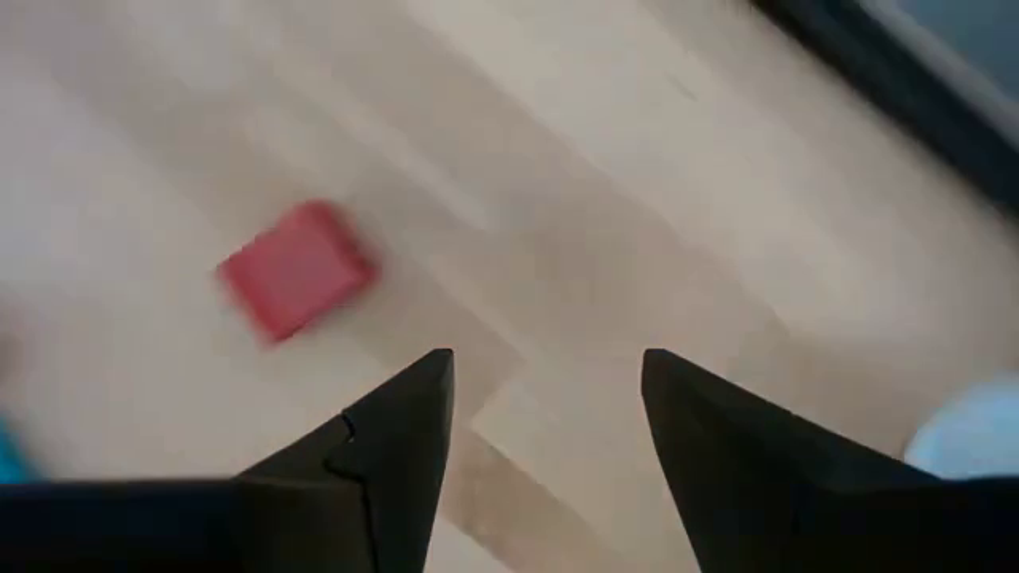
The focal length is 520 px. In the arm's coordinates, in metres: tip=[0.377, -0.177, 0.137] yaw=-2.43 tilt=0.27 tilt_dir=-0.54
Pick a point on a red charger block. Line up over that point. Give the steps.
Red charger block: pixel (298, 271)
Where the gripper would land: (554, 288)
Error right in the picture ≈ -0.117 m
Error up in the picture ≈ 0.010 m
Picture right, in the arm's axes = (cos(yaw), sin(yaw)) = (cos(-2.43), sin(-2.43)) = (-0.757, -0.653)
Picture up, in the arm's axes = (-sin(yaw), cos(yaw)) = (0.653, -0.757)
Move = error right * picture right + error up * picture up = -0.117 * (-0.757, -0.653) + 0.010 * (0.653, -0.757) = (0.095, 0.069) m
Target = tip + move = (0.377, -0.177) + (0.095, 0.069) = (0.472, -0.108) m
Distance to move = sqrt(0.095^2 + 0.069^2) = 0.117 m
Already lined up (within 0.02 m)? 0.117 >= 0.02, so no
